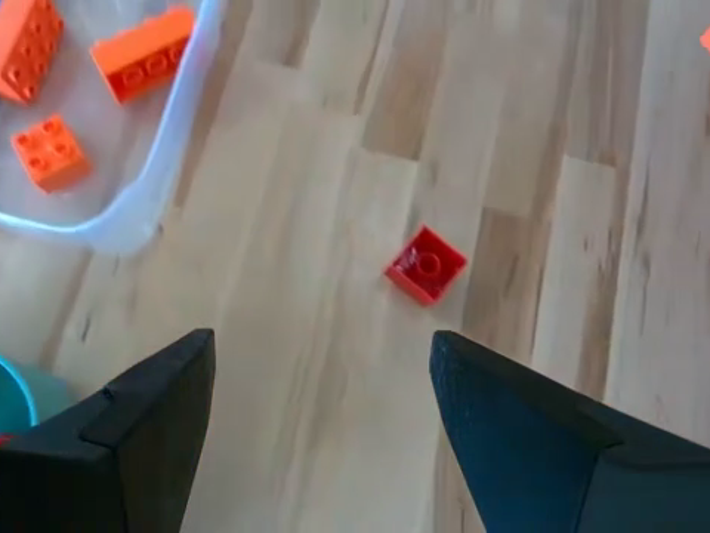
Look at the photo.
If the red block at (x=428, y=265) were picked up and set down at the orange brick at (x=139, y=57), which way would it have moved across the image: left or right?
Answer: Left.
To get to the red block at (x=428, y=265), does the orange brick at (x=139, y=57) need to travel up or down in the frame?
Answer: Down.
